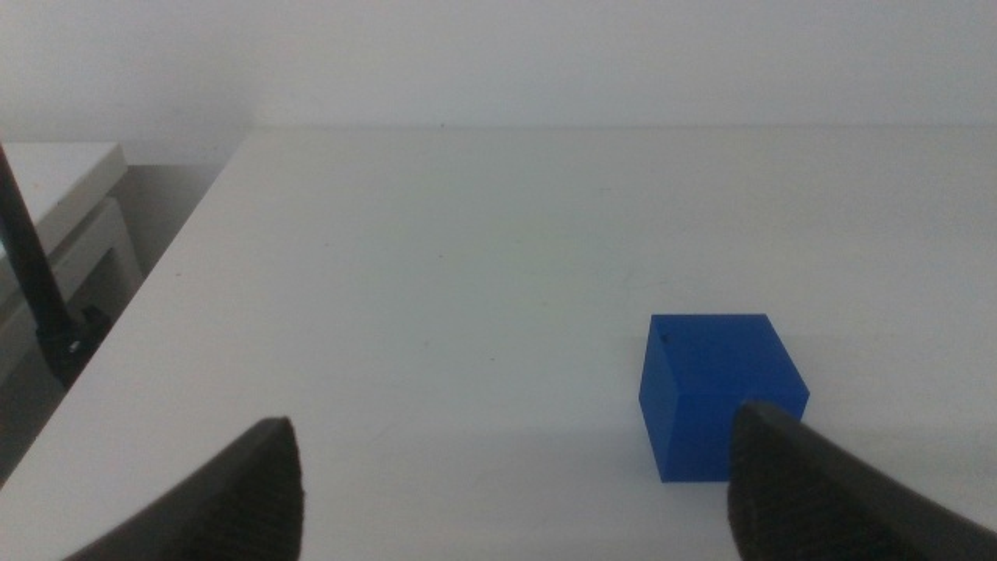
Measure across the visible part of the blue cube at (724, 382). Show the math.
Physical size ≈ 6.8 cm
Opposite edges: (724, 315), (724, 480)
Apparent size = 480 − 315 = 165 px
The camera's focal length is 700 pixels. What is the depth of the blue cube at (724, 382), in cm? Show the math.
Depth = focal length × physical size ÷ apparent size = 700 × 6.8 ÷ 165 = 28.8 cm
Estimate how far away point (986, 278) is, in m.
0.42
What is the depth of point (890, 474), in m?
0.30
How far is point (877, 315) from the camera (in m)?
0.39
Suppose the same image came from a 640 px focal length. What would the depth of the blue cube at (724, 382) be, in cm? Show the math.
Depth = focal length × physical size ÷ apparent size = 640 × 6.8 ÷ 165 = 26.4 cm
